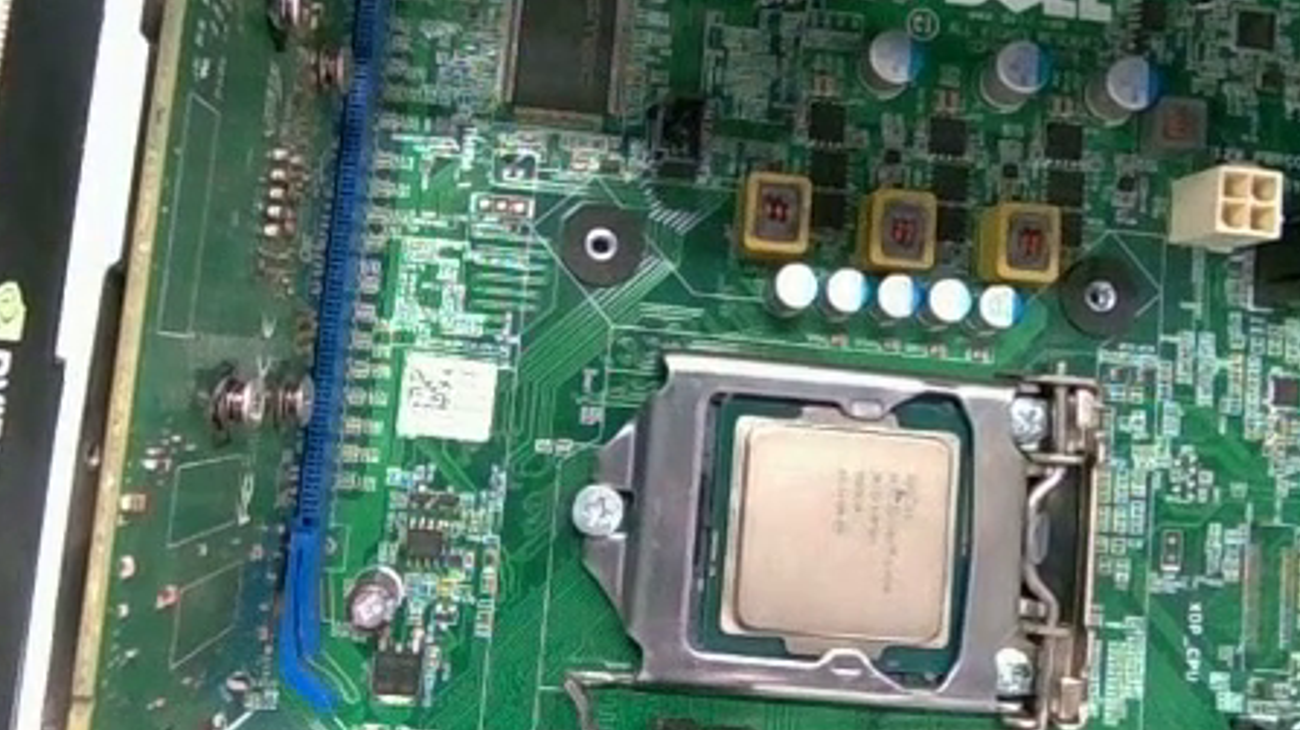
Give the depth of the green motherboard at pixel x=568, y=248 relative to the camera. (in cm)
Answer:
16.7 cm
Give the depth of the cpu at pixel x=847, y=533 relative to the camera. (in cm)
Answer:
16.1 cm
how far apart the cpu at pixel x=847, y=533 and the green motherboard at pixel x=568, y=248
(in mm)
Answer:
57 mm
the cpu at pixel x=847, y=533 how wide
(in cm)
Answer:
3.2 cm
